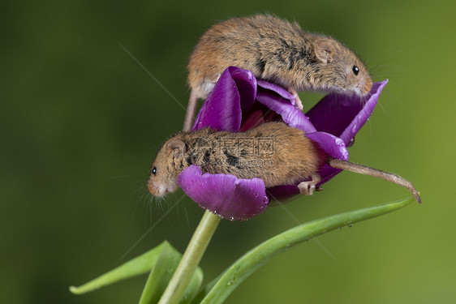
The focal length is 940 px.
Not the pixel distance, the real one: how far is the purple tulip at <260, 109> from the harvest mouse at <252, 159> (cm)? Return JSON. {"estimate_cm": 5.1}
Which has more distance from the camera: the purple tulip at <260, 109> or the harvest mouse at <252, 159>? Return JSON. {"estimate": "purple tulip"}
Say the depth of the surface at <335, 99>. (Unit: cm) Return JSON. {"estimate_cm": 35.6}
Is the surface at <327, 144> further back in the scene than the surface at <198, 80>? Return JSON. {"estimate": false}
